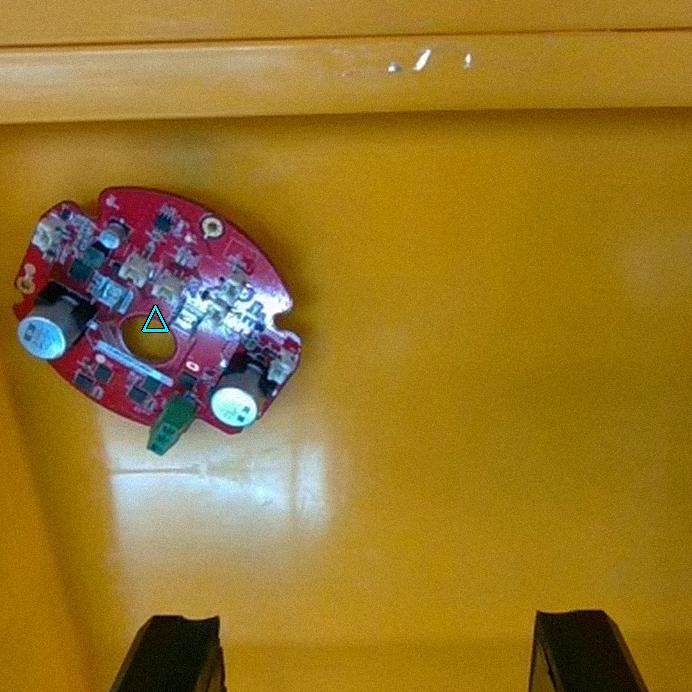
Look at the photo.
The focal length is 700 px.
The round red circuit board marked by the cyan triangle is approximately 0.090 m in width.
